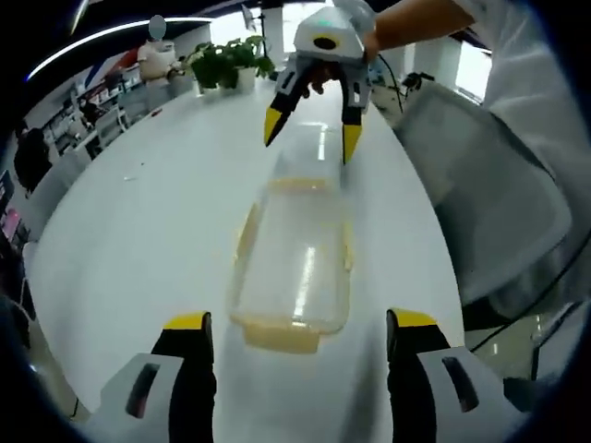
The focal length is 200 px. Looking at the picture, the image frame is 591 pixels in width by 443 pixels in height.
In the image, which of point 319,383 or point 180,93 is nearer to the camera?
point 319,383

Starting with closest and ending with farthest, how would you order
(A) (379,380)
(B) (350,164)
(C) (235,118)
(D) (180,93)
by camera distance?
(A) (379,380) → (B) (350,164) → (C) (235,118) → (D) (180,93)

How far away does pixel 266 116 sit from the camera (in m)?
0.212

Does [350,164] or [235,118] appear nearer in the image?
[350,164]

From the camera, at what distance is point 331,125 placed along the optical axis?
1.343 feet

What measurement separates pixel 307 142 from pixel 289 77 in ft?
0.538

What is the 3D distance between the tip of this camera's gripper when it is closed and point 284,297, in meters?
0.052

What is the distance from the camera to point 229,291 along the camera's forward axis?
0.568 ft

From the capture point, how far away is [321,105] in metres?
0.508

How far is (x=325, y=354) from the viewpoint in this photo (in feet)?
0.447

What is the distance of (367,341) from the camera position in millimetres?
142

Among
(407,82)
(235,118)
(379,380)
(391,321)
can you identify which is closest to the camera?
(391,321)

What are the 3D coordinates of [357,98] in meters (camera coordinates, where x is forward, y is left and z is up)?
(0.194, -0.069, 0.148)

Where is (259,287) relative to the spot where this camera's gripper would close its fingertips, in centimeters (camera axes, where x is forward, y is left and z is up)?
(5.2, 3.6, -1.2)

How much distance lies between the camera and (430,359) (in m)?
0.050

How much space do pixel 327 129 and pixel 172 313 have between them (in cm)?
42.3

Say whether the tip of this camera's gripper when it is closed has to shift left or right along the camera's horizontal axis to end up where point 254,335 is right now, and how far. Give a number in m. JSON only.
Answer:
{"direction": "left", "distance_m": 0.038}

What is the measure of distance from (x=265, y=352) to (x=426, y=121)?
489 mm

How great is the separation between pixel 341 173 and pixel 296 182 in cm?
7.1

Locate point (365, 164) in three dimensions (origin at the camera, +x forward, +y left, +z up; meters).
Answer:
(0.304, -0.108, 0.095)

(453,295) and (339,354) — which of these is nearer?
(339,354)

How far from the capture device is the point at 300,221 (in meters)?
0.226

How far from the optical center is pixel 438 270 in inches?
7.09

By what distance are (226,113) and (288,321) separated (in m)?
0.574

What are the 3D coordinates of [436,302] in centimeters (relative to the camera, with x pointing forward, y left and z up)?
(15.7, -14.3, -8.5)

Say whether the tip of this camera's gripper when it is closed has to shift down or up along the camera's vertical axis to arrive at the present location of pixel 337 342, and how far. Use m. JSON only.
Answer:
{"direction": "down", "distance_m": 0.053}

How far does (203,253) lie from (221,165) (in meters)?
0.173
